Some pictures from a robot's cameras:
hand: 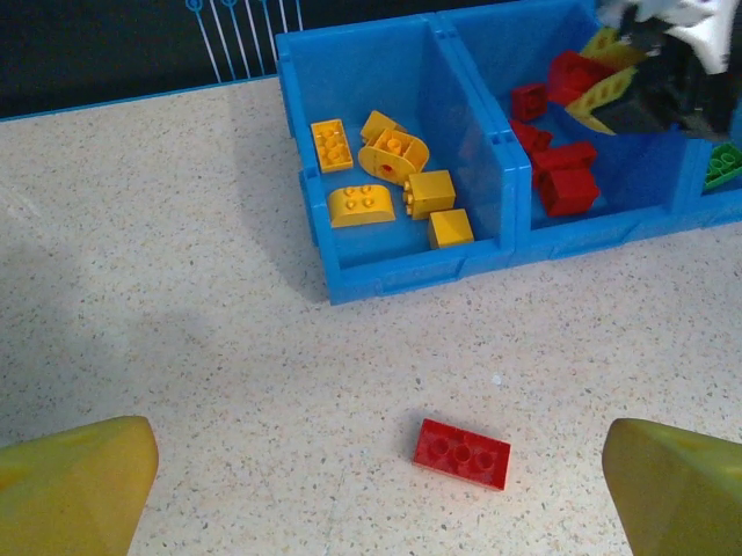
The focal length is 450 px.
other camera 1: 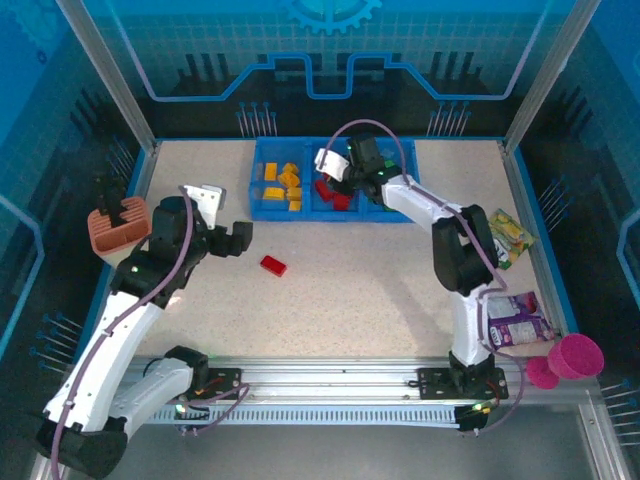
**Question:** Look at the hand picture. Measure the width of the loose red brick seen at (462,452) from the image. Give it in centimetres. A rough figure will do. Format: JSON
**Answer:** {"estimate_cm": 3}

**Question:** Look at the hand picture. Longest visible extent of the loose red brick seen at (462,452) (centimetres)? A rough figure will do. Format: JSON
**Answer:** {"estimate_cm": 6}

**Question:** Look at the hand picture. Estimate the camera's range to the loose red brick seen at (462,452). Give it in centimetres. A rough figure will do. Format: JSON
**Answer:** {"estimate_cm": 32}

